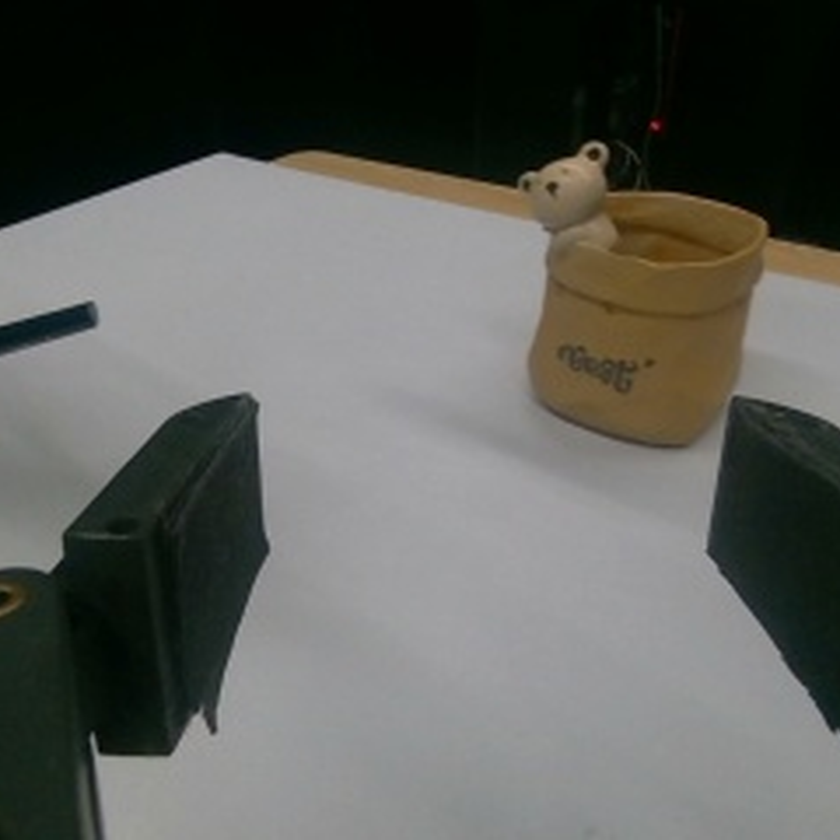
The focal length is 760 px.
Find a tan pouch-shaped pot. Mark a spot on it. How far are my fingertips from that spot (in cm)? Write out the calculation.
Where the fingertips would meet: at (482, 464), depth ≈ 11.2 cm
Tan pouch-shaped pot: at (645, 323), depth ≈ 26.5 cm
Forward = object depth - fingertip depth = 26.5 - 11.2 = 15.3 cm
Right of the fingertips ≈ 6.9 cm
Down from the fingertips ≈ -4.0 cm
Distance = sqrt(forward^2 + right^2 + down^2) = sqrt(15.3^2 + 6.9^2 + (-4.0)^2) = 17.3 cm
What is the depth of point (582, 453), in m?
0.30
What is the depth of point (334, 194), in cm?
56.8
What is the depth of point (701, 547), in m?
0.25
